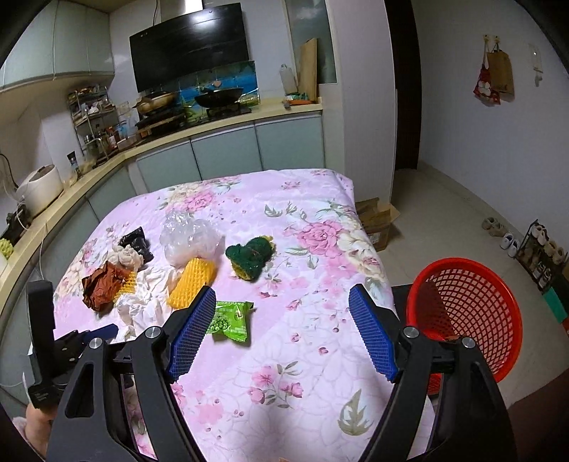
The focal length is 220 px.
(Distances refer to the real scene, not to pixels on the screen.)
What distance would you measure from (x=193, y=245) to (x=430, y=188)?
210.1cm

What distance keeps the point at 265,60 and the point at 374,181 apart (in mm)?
1190

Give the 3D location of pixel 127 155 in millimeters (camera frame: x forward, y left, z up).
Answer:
(974, 901, 455)

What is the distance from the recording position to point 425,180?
1.808 m

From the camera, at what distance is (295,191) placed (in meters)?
0.442

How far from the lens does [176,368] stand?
0.062 metres

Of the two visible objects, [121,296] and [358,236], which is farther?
[358,236]

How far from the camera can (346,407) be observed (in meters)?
0.138

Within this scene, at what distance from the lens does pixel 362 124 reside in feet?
2.951

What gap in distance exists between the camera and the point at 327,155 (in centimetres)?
121.3

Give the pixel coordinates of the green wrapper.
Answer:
(231, 320)

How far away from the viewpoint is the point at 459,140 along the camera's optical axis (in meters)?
1.380

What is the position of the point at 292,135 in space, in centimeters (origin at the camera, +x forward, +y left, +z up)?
(113.9, -5.7, 54.5)

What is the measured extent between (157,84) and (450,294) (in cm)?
185.1

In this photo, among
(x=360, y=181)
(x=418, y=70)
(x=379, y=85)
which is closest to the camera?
(x=379, y=85)

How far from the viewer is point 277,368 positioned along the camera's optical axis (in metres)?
0.179

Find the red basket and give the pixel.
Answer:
(466, 316)

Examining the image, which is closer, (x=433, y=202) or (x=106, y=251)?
(x=106, y=251)

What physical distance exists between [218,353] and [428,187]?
84.11 inches
